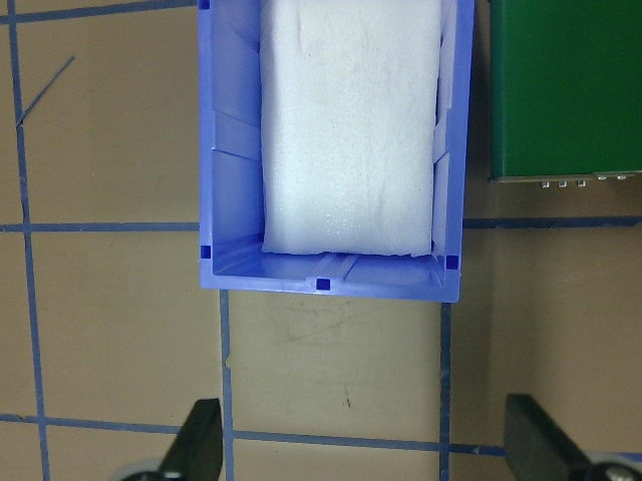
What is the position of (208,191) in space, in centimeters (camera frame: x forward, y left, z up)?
(36.5, 9.1, 4.0)

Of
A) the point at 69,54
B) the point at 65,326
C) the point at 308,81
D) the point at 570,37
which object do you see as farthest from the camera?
the point at 65,326

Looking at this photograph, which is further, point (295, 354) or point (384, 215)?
point (295, 354)

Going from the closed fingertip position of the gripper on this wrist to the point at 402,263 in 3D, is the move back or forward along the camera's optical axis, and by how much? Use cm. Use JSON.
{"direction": "forward", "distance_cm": 27.6}

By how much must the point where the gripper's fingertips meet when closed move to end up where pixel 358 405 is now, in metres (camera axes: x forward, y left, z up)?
(0.344, -0.025, -0.120)

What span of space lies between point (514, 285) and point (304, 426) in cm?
27.2

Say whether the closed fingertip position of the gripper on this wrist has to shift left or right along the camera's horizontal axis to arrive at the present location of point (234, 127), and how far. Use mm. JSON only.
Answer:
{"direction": "left", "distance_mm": 89}

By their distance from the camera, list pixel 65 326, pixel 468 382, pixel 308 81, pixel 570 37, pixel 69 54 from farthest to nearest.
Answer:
pixel 65 326, pixel 69 54, pixel 468 382, pixel 308 81, pixel 570 37

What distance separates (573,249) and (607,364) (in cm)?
12.1

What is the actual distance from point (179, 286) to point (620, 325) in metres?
0.46

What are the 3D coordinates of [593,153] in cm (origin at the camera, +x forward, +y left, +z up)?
(37.8, -22.0, 7.2)

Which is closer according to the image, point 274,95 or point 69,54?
point 274,95

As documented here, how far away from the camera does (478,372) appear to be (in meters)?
0.48

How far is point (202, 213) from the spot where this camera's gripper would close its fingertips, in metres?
0.25

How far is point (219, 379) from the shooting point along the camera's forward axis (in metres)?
0.53

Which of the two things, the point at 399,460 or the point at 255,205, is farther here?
the point at 399,460

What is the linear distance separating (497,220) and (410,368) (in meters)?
0.18

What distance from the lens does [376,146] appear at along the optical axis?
0.44 meters

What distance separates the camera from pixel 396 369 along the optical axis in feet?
1.62

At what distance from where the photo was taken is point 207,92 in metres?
0.36

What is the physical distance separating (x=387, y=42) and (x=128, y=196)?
322 millimetres

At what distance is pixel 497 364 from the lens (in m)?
0.48

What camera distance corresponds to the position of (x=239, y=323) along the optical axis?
0.52 meters

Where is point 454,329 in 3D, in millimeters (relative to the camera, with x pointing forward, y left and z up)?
(481, -136, -90)

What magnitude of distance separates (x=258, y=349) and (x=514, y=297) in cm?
27.6

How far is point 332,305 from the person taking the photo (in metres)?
0.50

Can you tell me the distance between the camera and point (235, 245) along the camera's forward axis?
1.350 ft
